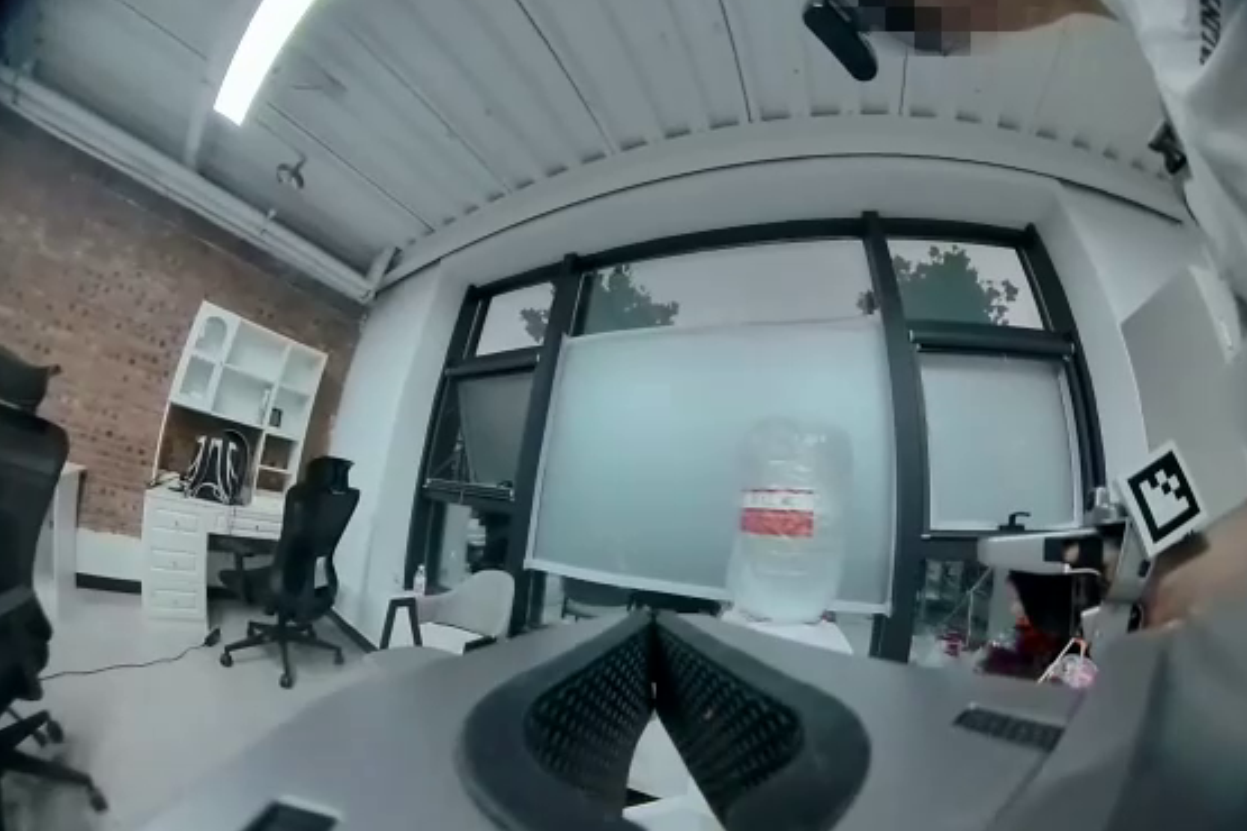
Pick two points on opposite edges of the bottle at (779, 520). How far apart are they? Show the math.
Real span ≈ 22.2 cm
Edge pixels: (741, 516), (842, 528)
Span in pixels = sqrt((842 - 741)^2 + (528 - 516)^2) = 102 px
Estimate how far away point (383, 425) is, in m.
1.821
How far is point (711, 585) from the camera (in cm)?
129.4
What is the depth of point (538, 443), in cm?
168.4
